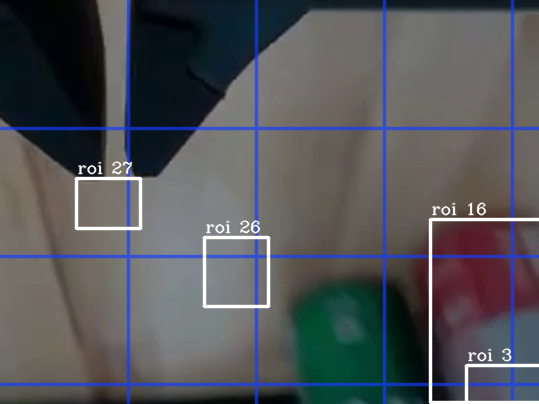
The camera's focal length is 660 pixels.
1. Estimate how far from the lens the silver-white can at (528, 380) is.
The silver-white can at (528, 380) sits about 0.263 m away.
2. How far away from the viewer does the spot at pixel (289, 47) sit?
Somewhere near 0.243 m.
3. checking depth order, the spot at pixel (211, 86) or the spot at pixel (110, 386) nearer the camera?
Closer: the spot at pixel (211, 86)
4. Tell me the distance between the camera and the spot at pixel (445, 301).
Maybe 0.304 m.
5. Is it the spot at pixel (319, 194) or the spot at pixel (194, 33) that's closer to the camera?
The spot at pixel (194, 33), by the look of it.
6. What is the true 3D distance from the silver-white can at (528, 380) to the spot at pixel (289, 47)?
0.156 m or so.
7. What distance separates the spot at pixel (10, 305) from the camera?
It's 0.333 m away.
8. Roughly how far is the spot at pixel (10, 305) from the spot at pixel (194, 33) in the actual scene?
It's about 0.307 m.
